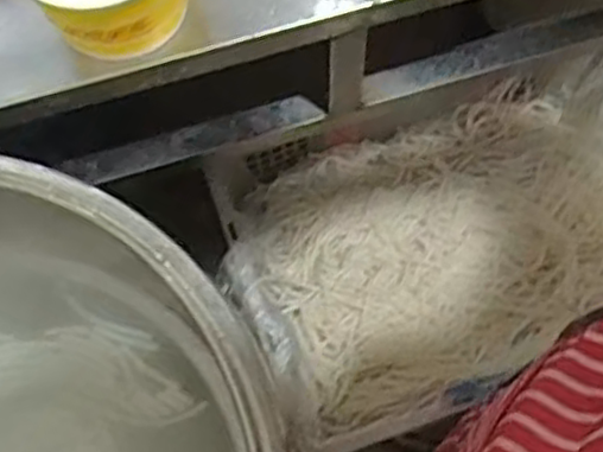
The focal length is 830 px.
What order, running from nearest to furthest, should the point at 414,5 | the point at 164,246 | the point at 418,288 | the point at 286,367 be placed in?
the point at 164,246 → the point at 414,5 → the point at 286,367 → the point at 418,288

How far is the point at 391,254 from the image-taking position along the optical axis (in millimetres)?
894

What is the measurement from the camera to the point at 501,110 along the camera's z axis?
930mm

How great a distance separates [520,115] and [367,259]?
0.243 metres

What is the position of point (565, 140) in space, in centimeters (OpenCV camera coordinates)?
(30.0, -9.7, 92.2)

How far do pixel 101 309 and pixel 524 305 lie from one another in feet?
1.443

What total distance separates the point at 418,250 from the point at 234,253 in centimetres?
20.3

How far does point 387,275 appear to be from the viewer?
0.881 m

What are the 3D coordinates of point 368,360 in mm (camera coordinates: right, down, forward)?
(70, 138, 858)

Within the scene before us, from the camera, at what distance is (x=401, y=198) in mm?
931

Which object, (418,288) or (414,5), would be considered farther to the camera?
(418,288)

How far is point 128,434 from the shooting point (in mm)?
649

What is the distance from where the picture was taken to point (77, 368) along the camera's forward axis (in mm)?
662

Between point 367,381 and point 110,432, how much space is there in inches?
11.63

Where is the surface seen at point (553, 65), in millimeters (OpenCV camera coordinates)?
(278, -177, 892)

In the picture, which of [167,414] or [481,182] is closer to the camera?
[167,414]

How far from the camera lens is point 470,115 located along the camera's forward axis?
94.1cm

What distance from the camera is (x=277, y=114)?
0.759 meters

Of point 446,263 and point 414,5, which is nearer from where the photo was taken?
point 414,5

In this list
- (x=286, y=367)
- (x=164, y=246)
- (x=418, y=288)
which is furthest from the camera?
(x=418, y=288)

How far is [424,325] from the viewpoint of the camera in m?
0.866

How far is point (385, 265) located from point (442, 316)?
8.0 cm

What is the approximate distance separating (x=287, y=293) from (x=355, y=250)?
9.0 cm
